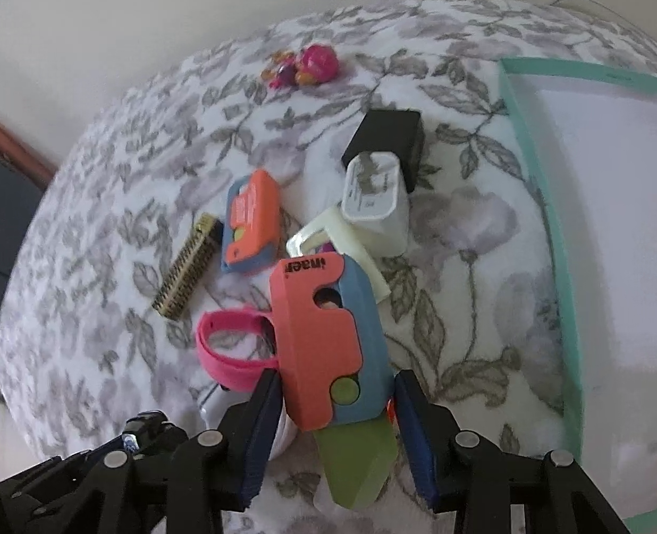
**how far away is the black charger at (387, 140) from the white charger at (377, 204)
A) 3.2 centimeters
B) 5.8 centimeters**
B

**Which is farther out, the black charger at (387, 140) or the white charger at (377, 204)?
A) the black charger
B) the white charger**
A

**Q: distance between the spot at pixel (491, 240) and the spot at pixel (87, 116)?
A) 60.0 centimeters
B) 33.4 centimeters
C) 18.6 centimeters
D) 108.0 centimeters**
D

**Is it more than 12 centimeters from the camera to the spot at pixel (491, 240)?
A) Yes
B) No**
A

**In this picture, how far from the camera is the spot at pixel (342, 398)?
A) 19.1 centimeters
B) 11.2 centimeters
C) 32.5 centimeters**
B

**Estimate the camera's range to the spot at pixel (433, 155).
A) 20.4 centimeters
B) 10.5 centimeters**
A

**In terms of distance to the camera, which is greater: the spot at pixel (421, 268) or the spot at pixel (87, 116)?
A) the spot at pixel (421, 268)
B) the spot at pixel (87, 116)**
B

